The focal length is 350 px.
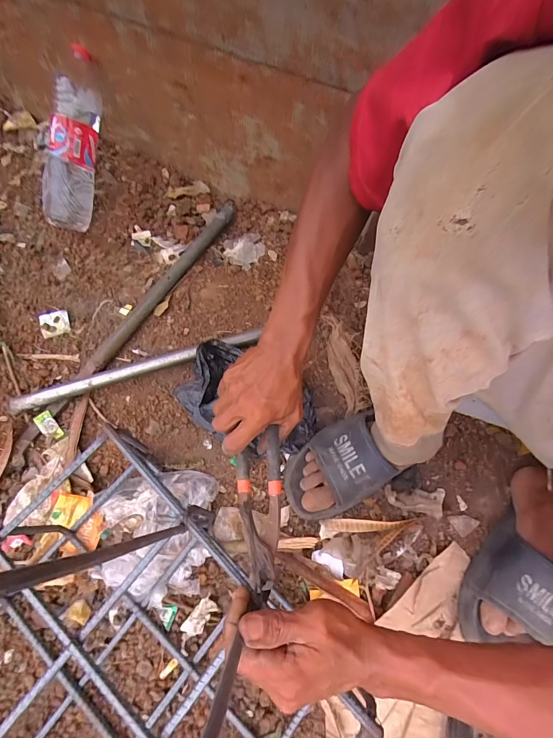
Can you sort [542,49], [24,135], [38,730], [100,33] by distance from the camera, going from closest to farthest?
[542,49], [38,730], [100,33], [24,135]

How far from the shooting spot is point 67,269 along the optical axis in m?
0.71

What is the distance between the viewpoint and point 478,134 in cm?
15.6

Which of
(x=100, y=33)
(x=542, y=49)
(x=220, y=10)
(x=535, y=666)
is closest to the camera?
(x=542, y=49)

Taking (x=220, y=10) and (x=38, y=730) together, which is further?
(x=220, y=10)

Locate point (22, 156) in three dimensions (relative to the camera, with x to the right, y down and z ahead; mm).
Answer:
(-606, -504, 835)

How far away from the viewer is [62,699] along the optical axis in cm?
41.2

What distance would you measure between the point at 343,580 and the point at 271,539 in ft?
0.64

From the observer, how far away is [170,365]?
1.939ft

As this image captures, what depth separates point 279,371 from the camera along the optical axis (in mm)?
384

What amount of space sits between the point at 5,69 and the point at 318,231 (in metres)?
0.94

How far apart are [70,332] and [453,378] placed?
644mm

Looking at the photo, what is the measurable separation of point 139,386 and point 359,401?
37.2 centimetres

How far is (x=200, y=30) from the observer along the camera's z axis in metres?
0.57

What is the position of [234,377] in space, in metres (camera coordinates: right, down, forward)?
(-0.047, 0.010, 0.386)

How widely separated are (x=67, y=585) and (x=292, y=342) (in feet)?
1.48

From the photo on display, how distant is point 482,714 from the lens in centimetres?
24.7

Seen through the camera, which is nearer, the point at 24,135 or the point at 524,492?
the point at 524,492

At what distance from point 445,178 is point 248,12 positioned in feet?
1.91

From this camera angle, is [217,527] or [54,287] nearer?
[217,527]

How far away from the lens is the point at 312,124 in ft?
2.01

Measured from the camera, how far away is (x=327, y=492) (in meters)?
0.50

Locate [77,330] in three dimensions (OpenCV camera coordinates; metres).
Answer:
(-0.375, -0.072, 0.654)
